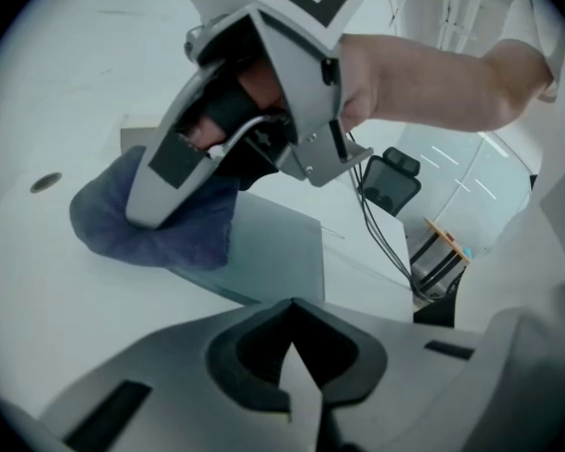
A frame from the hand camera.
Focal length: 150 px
Weighing the point at [183, 273] against the notebook seen at [269, 247] for camera distance, the nearer is the point at [183, 273].
Measured from the camera, the closer of the point at [209, 148] and the point at [422, 159] is the point at [209, 148].
The point at [385, 306] lies at roughly 14 centimetres from the camera.
The image puts the point at [415, 229] at a depth of 180 centimetres.
The distance from the point at [385, 306] to the notebook seen at [269, 247] is 15 centimetres.
